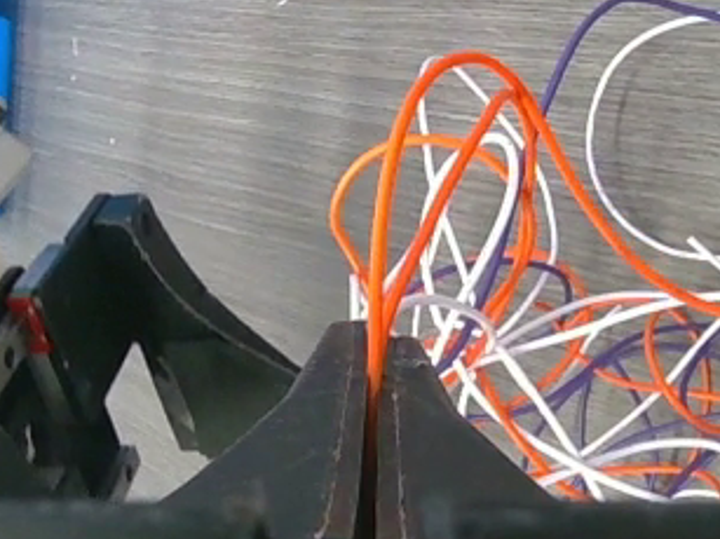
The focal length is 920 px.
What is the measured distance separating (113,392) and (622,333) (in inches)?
12.37

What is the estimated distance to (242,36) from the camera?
420mm

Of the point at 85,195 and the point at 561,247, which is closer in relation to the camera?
the point at 561,247

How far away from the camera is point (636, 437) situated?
11.45 inches

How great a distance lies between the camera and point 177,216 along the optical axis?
463 mm

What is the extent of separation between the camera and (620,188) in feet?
0.957

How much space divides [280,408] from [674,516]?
75 millimetres

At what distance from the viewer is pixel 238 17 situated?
16.60 inches

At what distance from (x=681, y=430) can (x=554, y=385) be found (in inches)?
1.79

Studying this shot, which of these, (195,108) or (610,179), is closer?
(610,179)

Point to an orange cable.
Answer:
(383, 200)

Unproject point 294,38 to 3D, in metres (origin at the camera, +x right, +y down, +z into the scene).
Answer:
(-0.028, -0.100, 0.395)

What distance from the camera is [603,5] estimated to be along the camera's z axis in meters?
0.291

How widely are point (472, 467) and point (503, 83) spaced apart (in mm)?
249

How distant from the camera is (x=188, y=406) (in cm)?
32.1

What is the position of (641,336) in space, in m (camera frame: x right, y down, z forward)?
(0.088, 0.021, 0.286)

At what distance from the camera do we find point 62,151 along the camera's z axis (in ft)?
1.776

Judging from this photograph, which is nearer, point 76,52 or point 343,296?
point 343,296
